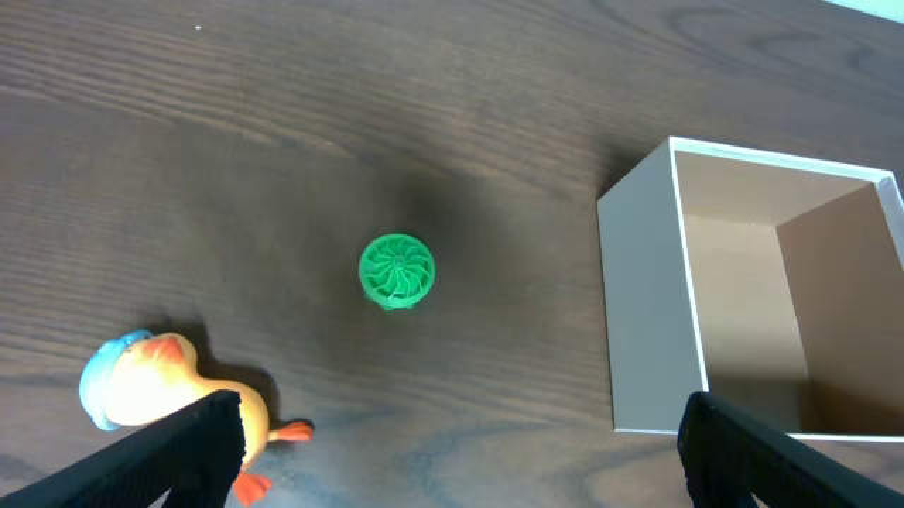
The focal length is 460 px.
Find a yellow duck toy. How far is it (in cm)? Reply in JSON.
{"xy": [163, 388], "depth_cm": 24.8}
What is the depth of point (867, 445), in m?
0.37
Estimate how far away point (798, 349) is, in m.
0.39
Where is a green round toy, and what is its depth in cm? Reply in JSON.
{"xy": [397, 273], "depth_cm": 30.7}
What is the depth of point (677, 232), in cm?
28.0
